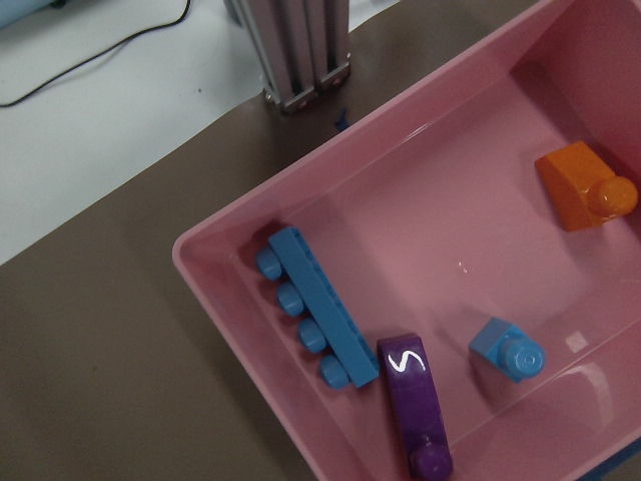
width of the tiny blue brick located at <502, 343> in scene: 0.031 m
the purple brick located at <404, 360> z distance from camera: 0.337 m
